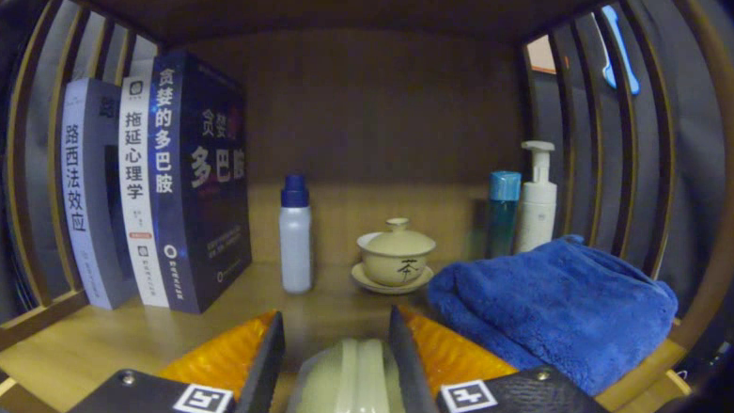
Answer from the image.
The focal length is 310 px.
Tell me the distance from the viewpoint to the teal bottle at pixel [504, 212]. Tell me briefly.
Roughly 12.9 inches.
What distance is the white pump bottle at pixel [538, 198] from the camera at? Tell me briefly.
Maybe 12.6 inches.
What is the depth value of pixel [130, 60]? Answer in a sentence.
The camera is 9.8 inches from pixel [130, 60].
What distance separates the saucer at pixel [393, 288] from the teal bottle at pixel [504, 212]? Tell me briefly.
About 6.2 inches, straight-line.
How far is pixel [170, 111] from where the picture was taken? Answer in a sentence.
That's 8.0 inches.
